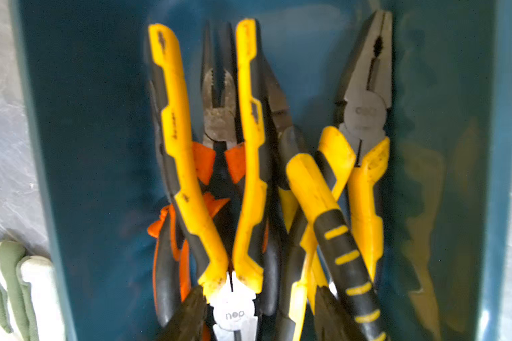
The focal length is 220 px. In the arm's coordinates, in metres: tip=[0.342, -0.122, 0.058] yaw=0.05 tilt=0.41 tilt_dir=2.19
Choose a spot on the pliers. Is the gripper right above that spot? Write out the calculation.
Pliers: pixel (351, 157)
Going straight down, the gripper lands at: (263, 279)
Offset right in the image ≈ 0.040 m
Offset up in the image ≈ 0.055 m
Image right, in the arm's axes = (cos(yaw), sin(yaw)) = (cos(0.05), sin(0.05)) = (0.999, 0.050)
Image up, in the arm's axes = (-sin(yaw), cos(yaw)) = (-0.050, 0.999)
Move = offset right * image right + offset up * image up = 0.040 * (0.999, 0.050) + 0.055 * (-0.050, 0.999) = (0.037, 0.057) m
Goal = tip + move = (0.342, -0.122) + (0.037, 0.057) = (0.379, -0.065) m
Distance to move = sqrt(0.037^2 + 0.057^2) = 0.068 m
Lined up (within 0.02 m)? 0.068 >= 0.02, so no
